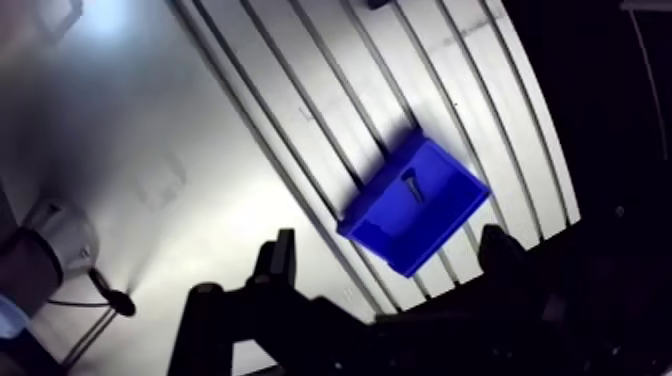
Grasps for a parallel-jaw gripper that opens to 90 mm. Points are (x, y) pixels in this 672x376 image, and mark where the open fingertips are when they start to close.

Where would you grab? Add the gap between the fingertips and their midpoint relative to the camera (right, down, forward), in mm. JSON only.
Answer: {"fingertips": [[359, 182], [388, 203]], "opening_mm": 44, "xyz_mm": [62, 1, 450]}

